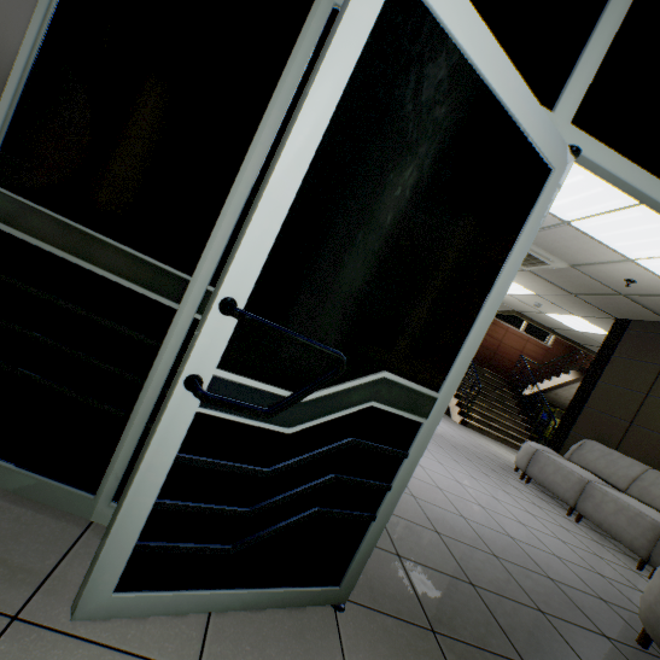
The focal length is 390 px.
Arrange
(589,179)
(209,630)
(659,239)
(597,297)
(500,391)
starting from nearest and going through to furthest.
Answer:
(209,630) → (589,179) → (659,239) → (597,297) → (500,391)

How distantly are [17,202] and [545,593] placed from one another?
361 cm

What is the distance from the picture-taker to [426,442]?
1526mm

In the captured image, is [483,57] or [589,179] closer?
[483,57]

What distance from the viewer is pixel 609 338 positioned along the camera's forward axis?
717cm

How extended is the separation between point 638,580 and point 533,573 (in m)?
2.11

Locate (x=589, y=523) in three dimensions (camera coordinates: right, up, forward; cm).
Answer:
(374, -281, 563)

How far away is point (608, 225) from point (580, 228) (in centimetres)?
36

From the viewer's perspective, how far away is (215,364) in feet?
3.28

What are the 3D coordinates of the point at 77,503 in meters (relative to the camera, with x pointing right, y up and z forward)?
(-0.92, -0.64, 1.35)

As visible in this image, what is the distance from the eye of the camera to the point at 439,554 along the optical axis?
242cm

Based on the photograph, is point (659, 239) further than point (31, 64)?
Yes

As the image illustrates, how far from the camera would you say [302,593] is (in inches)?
55.3

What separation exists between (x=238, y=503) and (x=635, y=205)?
15.1ft

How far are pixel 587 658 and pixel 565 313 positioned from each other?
24.9ft

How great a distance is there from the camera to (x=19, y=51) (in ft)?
3.94

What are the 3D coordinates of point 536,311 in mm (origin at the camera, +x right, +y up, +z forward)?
(4861, 405, 9390)

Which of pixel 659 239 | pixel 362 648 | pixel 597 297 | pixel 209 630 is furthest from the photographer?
pixel 597 297

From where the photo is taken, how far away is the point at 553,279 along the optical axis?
6.81 m

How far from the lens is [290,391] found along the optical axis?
115cm

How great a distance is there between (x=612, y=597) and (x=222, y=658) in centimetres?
350

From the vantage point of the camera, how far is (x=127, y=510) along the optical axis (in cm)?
98

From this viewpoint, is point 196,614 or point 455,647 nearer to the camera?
point 196,614
